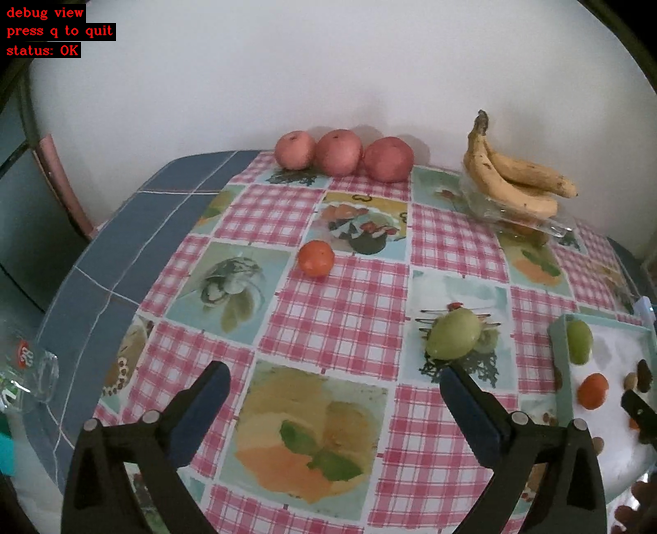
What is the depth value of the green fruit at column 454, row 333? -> approx. 18.4 cm
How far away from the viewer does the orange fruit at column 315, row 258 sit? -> approx. 23.8 cm
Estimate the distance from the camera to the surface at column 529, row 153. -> approx. 30.3 cm
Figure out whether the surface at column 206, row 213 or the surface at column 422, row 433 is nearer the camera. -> the surface at column 422, row 433
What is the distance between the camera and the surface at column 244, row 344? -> approx. 21.6 cm
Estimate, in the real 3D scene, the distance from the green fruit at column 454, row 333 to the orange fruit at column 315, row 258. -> approx. 14.2 cm
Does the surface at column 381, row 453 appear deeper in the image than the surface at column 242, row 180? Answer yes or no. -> no
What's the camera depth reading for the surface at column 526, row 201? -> approx. 24.4 cm
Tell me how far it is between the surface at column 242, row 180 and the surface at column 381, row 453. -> approx. 42.1 cm
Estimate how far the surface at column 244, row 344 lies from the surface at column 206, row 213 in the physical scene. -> approx. 22.6 cm
